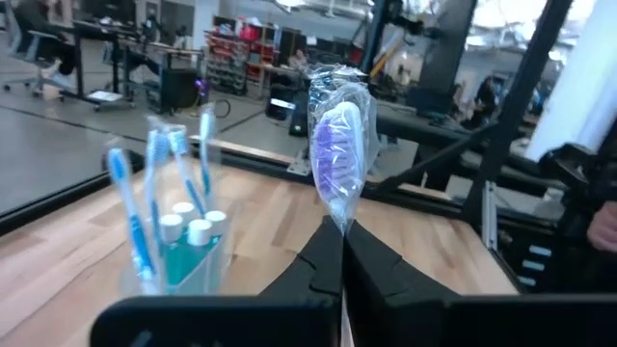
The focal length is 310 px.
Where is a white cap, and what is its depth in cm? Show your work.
Pixel: (174, 227)
Opposite edges: (171, 214), (171, 242)
Size in the image = 242 − 214 = 28 px
Physical size ≈ 2.9 cm
Depth = focal length × physical size ÷ size in the image = 310 × 2.9 ÷ 28 = 32.1 cm
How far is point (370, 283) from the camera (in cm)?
6.8
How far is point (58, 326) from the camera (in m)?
0.338
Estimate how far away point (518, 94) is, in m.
0.607
